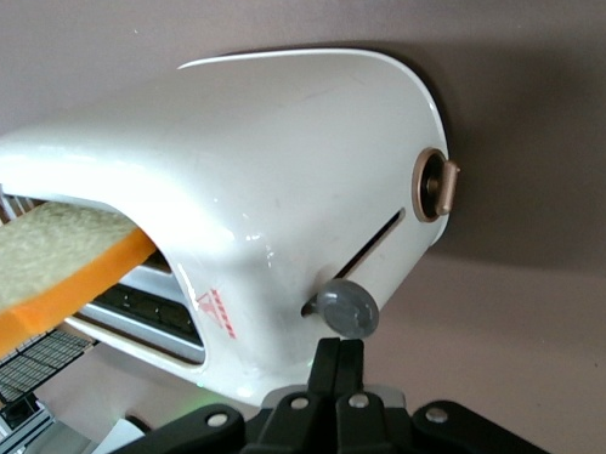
the round grey knob at (349, 308)_width - 2.3cm.
